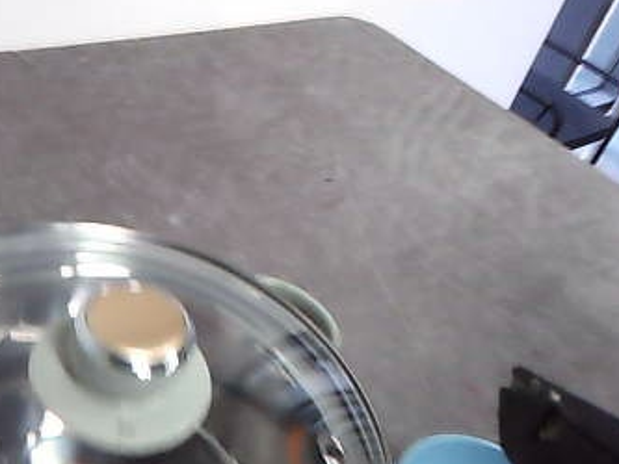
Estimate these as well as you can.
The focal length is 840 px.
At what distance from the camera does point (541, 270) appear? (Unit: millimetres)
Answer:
Roughly 797 millimetres from the viewpoint.
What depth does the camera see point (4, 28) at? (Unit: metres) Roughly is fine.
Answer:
Maybe 0.81 metres.
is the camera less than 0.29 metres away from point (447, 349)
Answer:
no
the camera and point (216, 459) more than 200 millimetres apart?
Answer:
yes
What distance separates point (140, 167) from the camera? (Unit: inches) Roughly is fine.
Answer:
About 29 inches from the camera.
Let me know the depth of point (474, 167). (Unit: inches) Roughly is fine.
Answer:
Somewhere near 36 inches.
